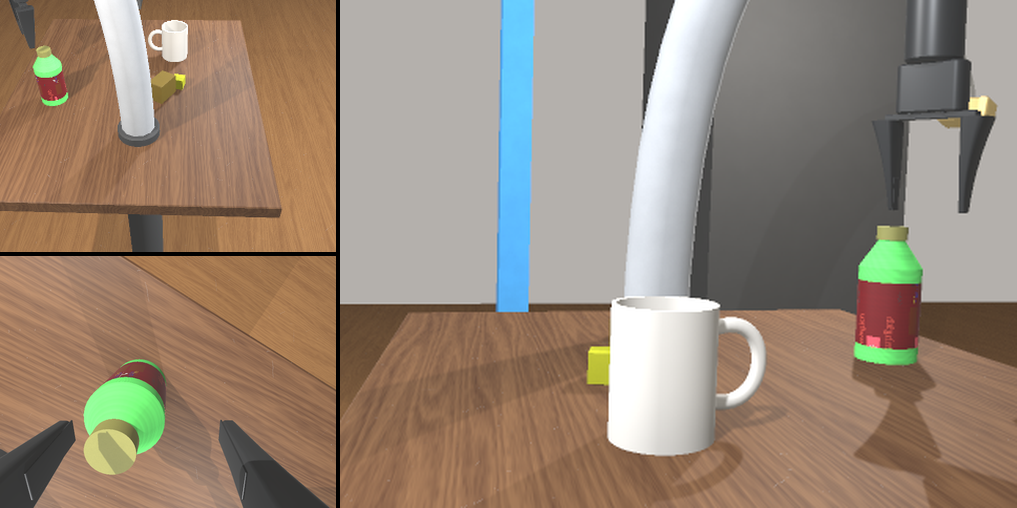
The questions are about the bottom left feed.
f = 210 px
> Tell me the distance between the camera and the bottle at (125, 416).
5.3 inches
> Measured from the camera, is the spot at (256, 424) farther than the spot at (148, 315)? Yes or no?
Yes
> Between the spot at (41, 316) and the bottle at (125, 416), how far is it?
6.7 inches
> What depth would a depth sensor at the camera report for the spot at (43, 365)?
9.5 inches
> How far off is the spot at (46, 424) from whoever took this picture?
10.4 inches
